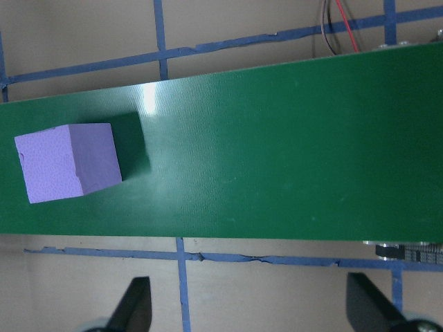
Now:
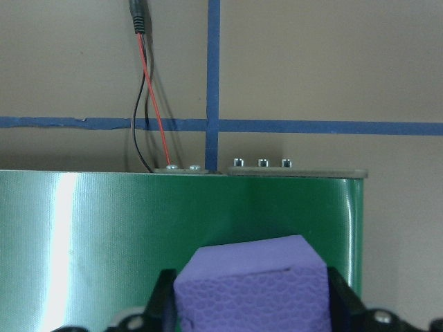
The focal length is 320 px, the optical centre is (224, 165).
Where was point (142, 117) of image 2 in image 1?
[326, 23]
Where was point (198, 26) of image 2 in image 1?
out of view
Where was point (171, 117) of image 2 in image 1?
[351, 18]
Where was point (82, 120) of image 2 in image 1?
[274, 34]
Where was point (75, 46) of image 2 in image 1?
out of view
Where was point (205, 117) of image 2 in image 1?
[382, 13]
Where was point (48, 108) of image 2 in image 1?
[244, 30]
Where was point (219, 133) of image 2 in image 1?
[397, 24]
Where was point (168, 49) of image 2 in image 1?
out of view
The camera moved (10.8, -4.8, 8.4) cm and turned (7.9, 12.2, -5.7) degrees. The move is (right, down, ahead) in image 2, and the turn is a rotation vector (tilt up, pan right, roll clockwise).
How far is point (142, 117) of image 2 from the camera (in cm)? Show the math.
Match in image 1: (326, 23)
Lens distortion: small
Corrected for the turn = (326, 23) rotated by (-7.9, -12.2, 5.7) degrees = (262, 85)
Shift in x = 262 − 142 = 120 px
Pixels from centre = 262 − 224 = 38 px
Depth = (focal length × move right − pixels from centre × move ahead) ÷ shift = (320 × 10.8 − 38 × 8.4) ÷ 120 = (3456 − 319.2) ÷ 120 = 3136.8 ÷ 120 = 26.1 cm
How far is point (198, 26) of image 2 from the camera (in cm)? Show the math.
Match in image 1: out of view, so can't triangulate
Depth ≈ 26.1 cm
